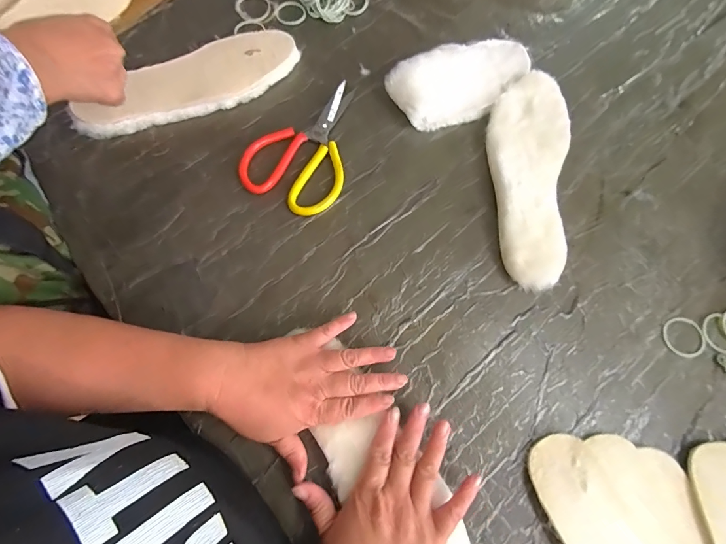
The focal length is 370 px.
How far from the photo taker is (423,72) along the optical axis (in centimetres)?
43.3

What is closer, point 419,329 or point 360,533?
point 360,533

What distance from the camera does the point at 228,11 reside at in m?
0.508

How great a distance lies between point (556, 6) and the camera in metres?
0.528

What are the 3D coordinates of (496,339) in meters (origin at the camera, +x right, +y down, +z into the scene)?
(0.140, 0.071, 0.386)

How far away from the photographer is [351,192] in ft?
1.442

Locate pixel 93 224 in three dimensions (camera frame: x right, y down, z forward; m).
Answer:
(-0.301, -0.053, 0.412)

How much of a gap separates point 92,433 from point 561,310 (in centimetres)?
42.2

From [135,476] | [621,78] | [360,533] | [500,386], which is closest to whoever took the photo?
[135,476]

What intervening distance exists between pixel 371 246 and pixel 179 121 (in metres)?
0.296

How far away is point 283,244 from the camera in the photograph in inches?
16.41

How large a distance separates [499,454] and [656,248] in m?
0.290

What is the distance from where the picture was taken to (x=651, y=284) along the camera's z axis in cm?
40.2

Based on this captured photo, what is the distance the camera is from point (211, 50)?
1.569ft

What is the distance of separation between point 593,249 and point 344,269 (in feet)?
0.927

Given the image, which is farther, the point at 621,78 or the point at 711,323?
the point at 621,78

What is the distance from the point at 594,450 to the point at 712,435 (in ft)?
0.402

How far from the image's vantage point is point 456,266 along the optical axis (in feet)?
1.348

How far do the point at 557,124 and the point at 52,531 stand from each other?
55.7 centimetres

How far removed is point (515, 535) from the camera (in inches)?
12.91

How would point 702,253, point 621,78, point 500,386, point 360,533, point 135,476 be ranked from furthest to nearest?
point 621,78
point 702,253
point 500,386
point 360,533
point 135,476

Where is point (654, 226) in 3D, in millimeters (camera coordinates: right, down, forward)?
(334, -52, 421)

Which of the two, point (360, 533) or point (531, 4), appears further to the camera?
point (531, 4)
